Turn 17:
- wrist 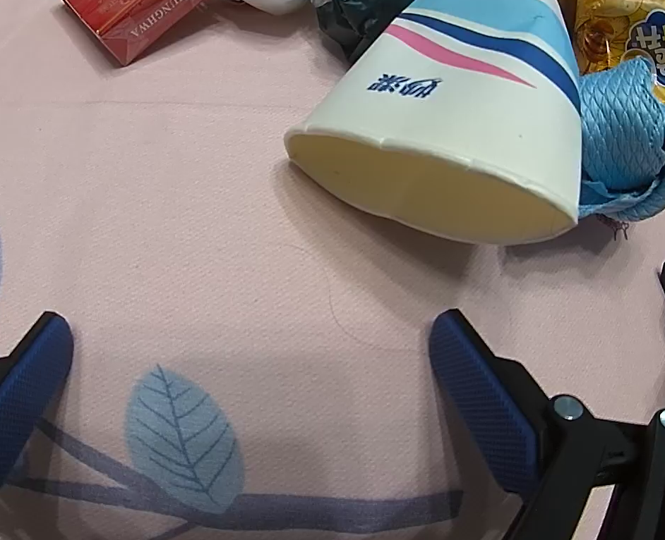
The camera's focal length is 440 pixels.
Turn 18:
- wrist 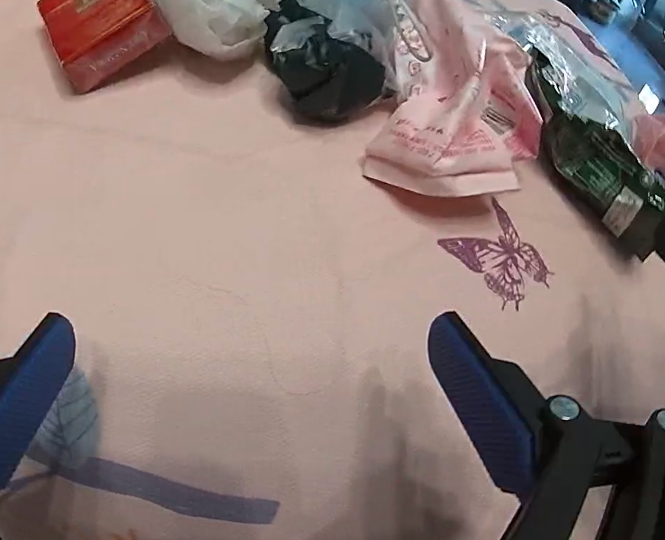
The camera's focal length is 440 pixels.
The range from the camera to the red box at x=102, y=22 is 167 millimeters.
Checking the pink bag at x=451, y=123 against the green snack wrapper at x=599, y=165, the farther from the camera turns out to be the green snack wrapper.
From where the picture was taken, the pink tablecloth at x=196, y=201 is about 167 millimeters away.
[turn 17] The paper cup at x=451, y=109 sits 94 millimeters from the camera.
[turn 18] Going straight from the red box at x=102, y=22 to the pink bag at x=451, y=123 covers 175 millimeters.
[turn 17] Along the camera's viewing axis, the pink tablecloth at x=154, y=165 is 138 millimeters out.
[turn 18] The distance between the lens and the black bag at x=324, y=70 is 178 millimeters.
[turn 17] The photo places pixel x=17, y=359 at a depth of 78 millimeters.
